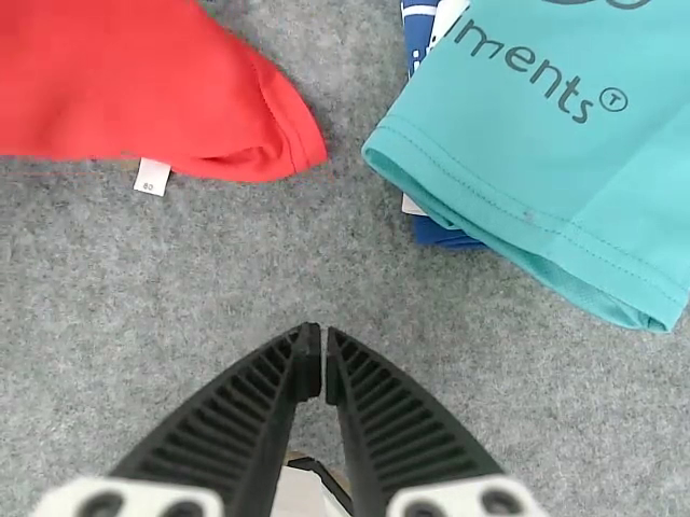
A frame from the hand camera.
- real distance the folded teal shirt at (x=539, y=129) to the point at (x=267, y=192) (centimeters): 12.9
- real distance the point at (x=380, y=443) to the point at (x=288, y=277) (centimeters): 16.2
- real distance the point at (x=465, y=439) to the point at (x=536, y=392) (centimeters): 18.8
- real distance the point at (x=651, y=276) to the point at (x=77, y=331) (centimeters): 25.0
